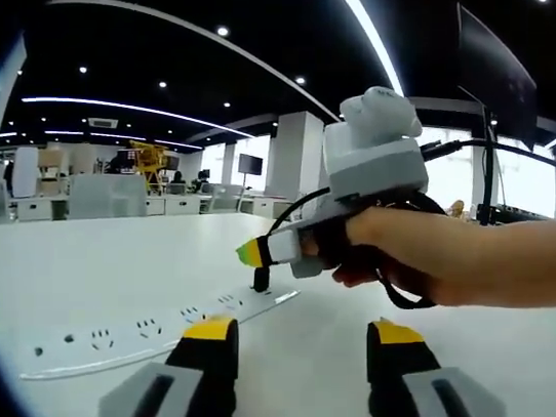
Q1. In this photo, does pixel 291,320 lie less than 0.4 m from the point the shot was taken from?
A1. Yes.

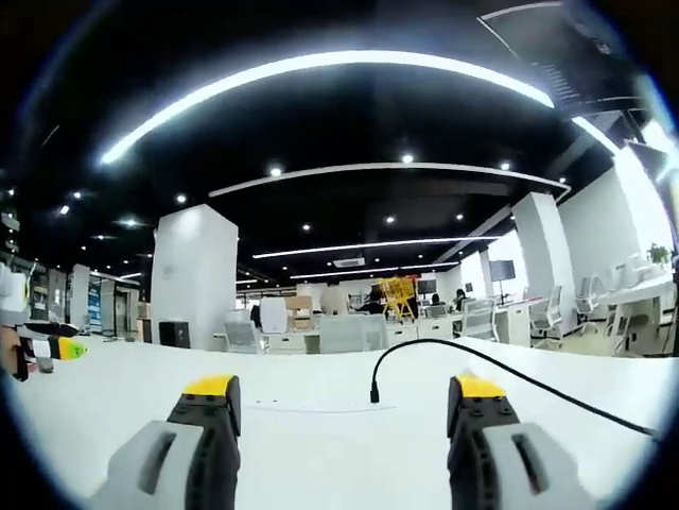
Q2. In this photo, does pixel 207,216 lie less than 6.6 m from the point the shot was taken from?
A2. Yes.

